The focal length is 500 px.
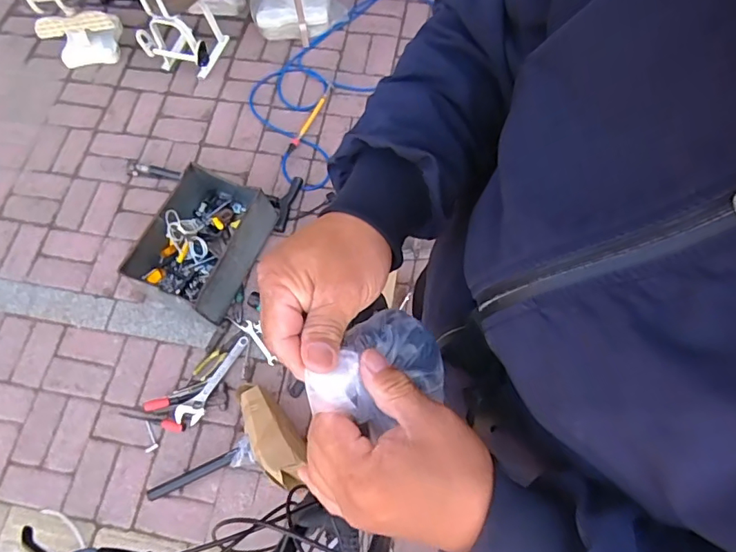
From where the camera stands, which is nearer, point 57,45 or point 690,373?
point 690,373

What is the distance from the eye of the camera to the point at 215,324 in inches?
57.46

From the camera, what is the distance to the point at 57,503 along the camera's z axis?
1271 millimetres

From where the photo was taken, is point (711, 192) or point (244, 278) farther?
point (244, 278)

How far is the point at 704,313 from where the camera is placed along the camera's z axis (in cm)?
20.5

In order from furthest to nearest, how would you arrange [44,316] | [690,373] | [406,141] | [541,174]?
1. [44,316]
2. [406,141]
3. [541,174]
4. [690,373]

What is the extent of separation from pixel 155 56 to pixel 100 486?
4.587 feet

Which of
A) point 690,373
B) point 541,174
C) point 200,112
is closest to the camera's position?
point 690,373

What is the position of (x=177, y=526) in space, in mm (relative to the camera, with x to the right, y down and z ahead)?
(-473, 622, 1246)

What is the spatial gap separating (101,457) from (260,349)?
1.622 ft

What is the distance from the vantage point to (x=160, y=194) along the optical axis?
1.633m

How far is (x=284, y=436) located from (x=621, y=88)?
113.8cm

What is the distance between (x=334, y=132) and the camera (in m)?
1.723

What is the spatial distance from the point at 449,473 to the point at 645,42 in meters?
0.237

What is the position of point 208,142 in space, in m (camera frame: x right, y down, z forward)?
(-0.540, -0.451, 1.694)

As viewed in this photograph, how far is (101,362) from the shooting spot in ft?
4.723

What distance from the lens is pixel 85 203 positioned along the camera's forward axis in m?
1.614

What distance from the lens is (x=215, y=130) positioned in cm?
170.6

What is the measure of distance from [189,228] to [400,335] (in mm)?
1242

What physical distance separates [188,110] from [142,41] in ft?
0.888

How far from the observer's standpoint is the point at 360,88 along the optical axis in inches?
70.01

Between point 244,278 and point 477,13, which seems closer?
point 477,13

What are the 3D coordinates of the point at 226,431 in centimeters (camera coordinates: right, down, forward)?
(-38.6, 42.4, 136.5)
